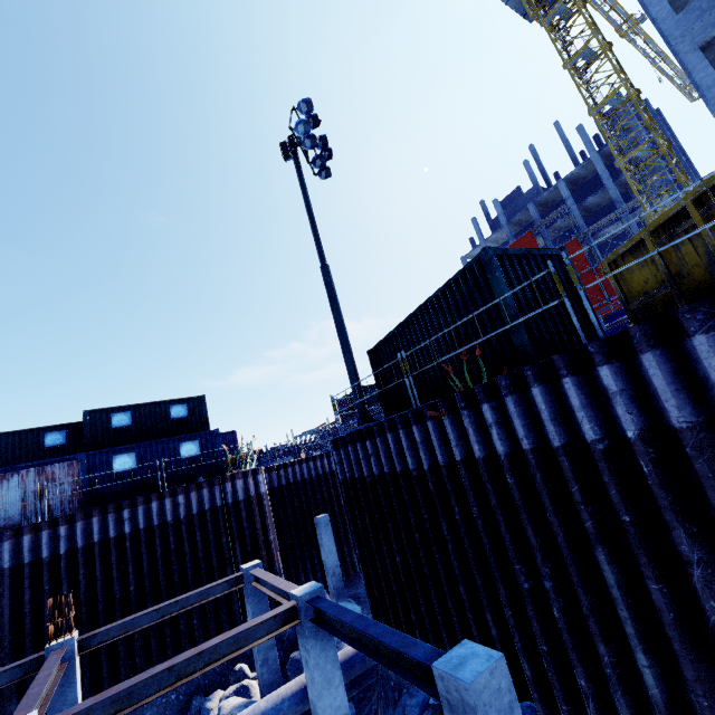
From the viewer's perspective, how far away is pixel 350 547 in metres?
22.5

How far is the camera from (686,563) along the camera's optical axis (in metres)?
4.12

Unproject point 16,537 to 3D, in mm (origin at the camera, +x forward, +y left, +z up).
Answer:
(12797, 12217, -6458)

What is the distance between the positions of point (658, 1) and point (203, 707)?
33.2m

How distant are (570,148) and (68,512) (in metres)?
63.8

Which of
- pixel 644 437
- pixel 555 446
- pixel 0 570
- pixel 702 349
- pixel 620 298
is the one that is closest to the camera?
pixel 702 349

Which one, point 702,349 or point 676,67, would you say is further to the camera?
point 676,67

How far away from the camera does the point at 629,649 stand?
15.7 feet

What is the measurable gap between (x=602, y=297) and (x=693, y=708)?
41765 mm

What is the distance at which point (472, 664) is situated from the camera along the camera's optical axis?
4102mm

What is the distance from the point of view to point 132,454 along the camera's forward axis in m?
17.3

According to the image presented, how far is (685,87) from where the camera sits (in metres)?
66.0

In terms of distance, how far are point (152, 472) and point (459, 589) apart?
15859 mm

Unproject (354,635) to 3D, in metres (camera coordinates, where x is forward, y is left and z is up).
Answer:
(6.39, 0.05, -4.96)

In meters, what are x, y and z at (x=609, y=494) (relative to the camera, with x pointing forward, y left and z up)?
(4.75, -3.35, -1.82)

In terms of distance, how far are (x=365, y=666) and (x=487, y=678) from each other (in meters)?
7.80

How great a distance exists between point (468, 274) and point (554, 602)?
5994mm

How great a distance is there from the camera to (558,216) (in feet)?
154

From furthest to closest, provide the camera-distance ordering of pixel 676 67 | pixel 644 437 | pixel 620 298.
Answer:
pixel 676 67 → pixel 620 298 → pixel 644 437

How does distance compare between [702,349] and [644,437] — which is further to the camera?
[644,437]

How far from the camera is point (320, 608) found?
7.25 m

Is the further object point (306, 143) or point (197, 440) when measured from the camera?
point (197, 440)

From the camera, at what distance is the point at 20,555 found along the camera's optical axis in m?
12.7
